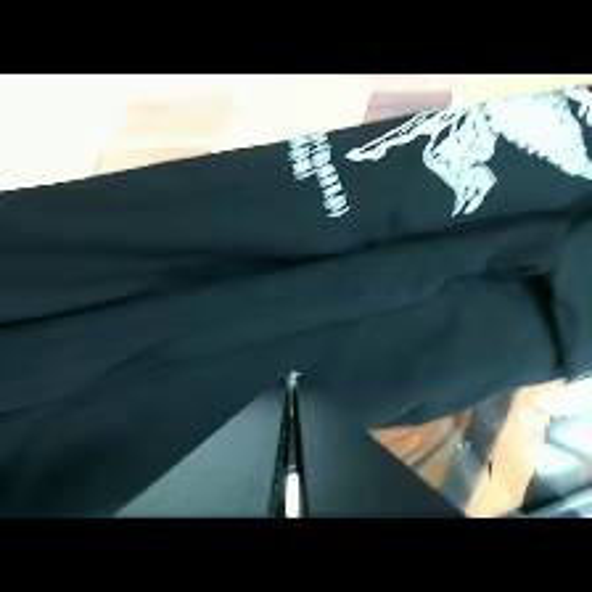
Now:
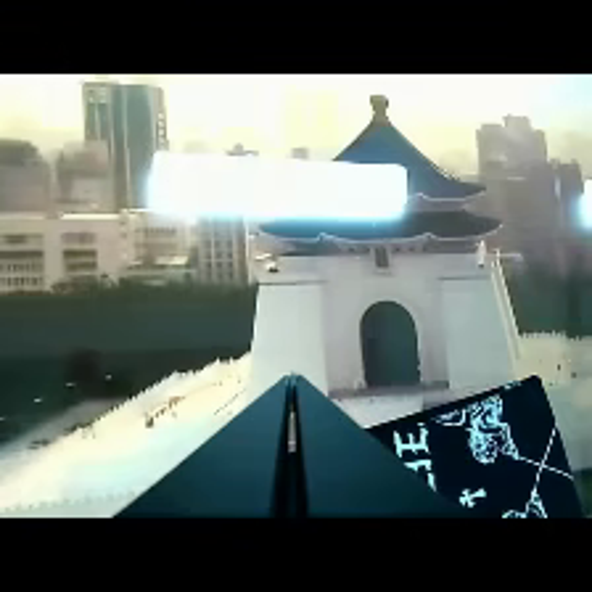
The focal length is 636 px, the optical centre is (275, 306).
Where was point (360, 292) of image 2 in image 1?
out of view
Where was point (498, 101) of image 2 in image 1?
out of view
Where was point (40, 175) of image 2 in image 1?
out of view
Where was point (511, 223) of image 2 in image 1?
out of view
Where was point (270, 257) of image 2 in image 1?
out of view
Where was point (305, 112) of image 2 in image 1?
out of view
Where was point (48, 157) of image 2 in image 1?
out of view
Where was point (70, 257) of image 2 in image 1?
out of view
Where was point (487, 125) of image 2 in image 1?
out of view
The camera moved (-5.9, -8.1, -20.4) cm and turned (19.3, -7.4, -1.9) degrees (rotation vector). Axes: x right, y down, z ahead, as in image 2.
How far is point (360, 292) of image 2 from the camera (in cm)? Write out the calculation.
Same point in image 1: out of view, so can't triangulate
Depth by eye ~ 49.8 cm
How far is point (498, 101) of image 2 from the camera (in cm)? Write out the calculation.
Same point in image 1: out of view, so can't triangulate
Depth by eye ~ 55.5 cm
